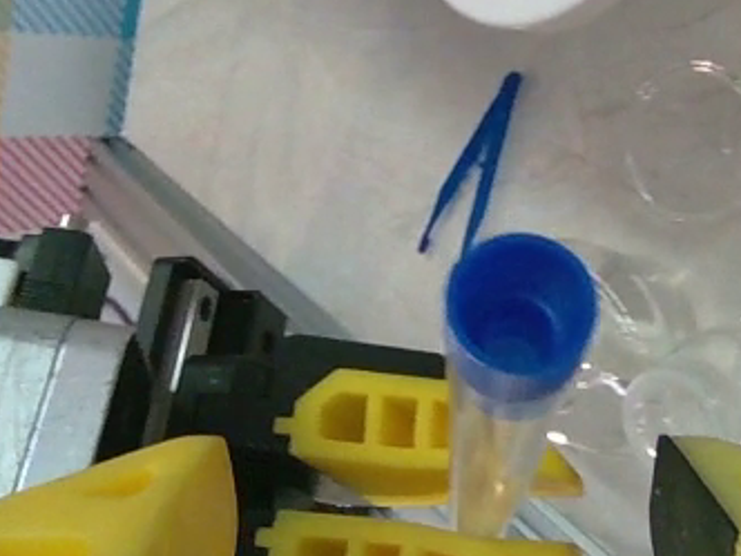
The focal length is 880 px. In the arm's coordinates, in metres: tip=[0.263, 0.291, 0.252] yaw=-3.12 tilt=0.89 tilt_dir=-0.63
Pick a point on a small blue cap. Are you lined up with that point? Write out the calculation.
Small blue cap: at (518, 311)
Going straight down, the gripper lands at: (525, 452)
Offset right in the image ≈ 0.005 m
Offset up in the image ≈ 0.018 m
Image right, in the arm's axes = (cos(yaw), sin(yaw)) = (cos(-3.12), sin(-3.12)) = (-1.000, -0.022)
Image up, in the arm's axes = (-sin(yaw), cos(yaw)) = (0.022, -1.000)
Move = offset right × image right + offset up × image up = 0.005 × (-1.000, -0.022) + 0.018 × (0.022, -1.000) = (-0.005, -0.018) m
New position = tip + move = (0.263, 0.291) + (-0.005, -0.018) = (0.258, 0.273) m
Distance to move = √((-0.005)² + (-0.018)²) = 0.019 m
Lined up (within 0.02 m)? 0.019 < 0.02, so yes
